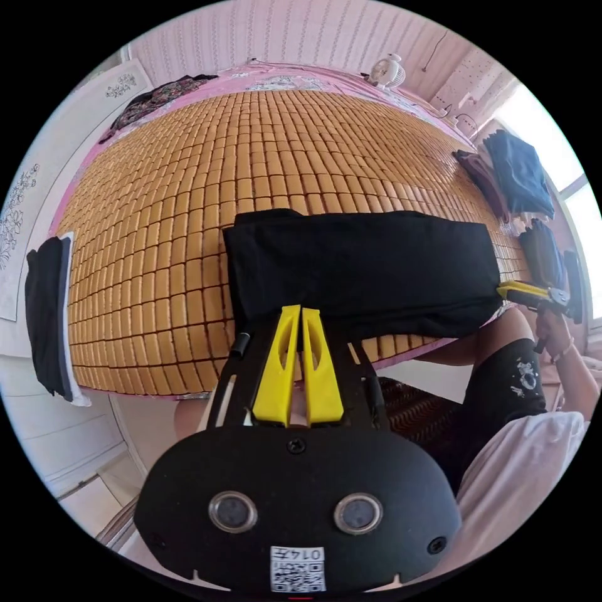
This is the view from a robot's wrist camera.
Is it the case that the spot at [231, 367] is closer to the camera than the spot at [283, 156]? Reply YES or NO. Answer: YES
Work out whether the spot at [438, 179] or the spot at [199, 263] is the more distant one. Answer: spot at [438, 179]
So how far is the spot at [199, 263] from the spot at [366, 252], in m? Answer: 0.192
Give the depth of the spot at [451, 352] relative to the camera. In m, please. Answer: 0.410
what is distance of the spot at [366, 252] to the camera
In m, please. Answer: 0.187
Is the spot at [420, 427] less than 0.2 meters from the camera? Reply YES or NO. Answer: NO
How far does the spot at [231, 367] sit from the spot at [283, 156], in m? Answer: 0.308
